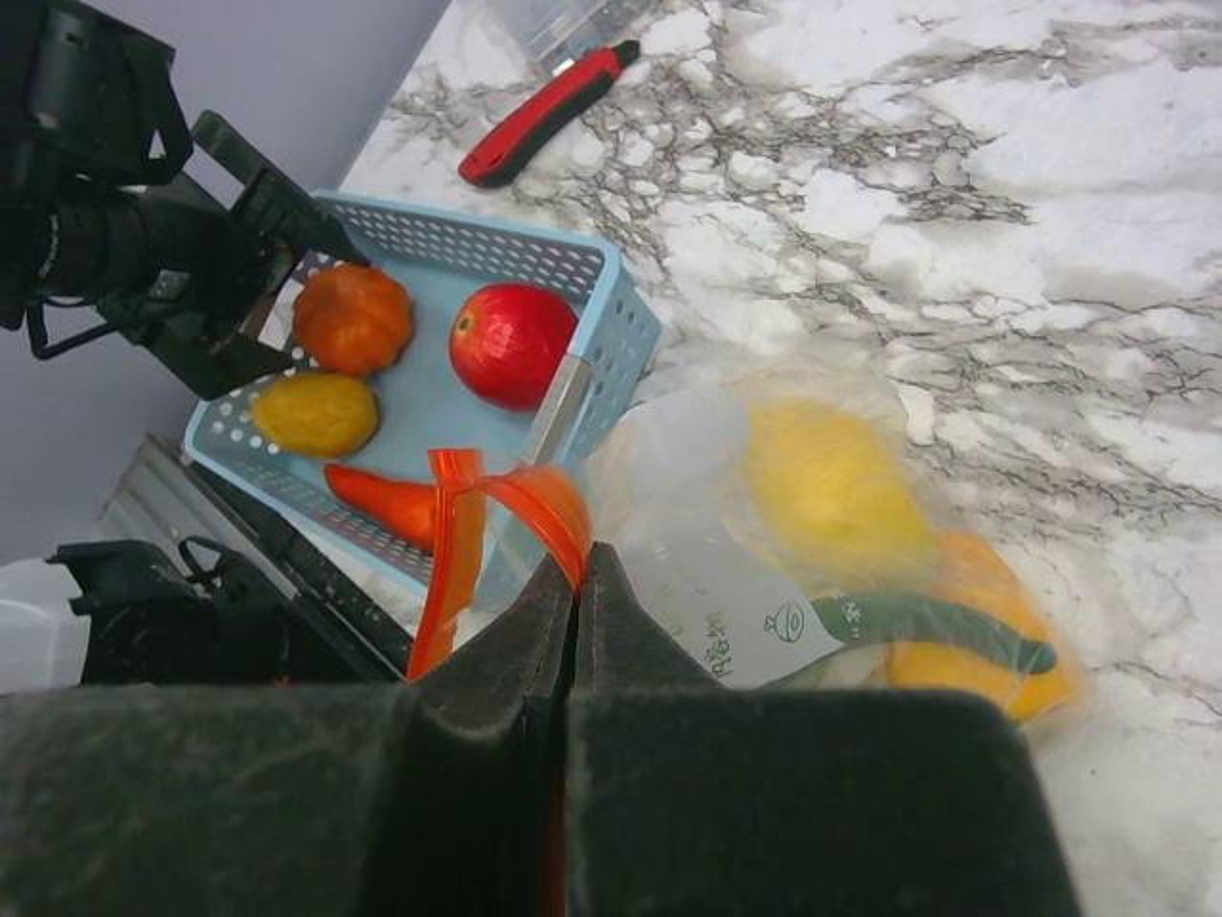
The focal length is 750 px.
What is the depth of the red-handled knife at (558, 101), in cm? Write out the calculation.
Actual size ~ 14.9 cm
Edge pixels: (473, 182), (622, 42)
Apparent size = sqrt((622 - 473)**2 + (182 - 42)**2) = 204 px
Depth = focal length * actual size / apparent size = 750 * 14.9 / 204 = 54.8 cm
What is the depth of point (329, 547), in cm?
54.5
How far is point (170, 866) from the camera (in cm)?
3.1
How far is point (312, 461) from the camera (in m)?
0.564
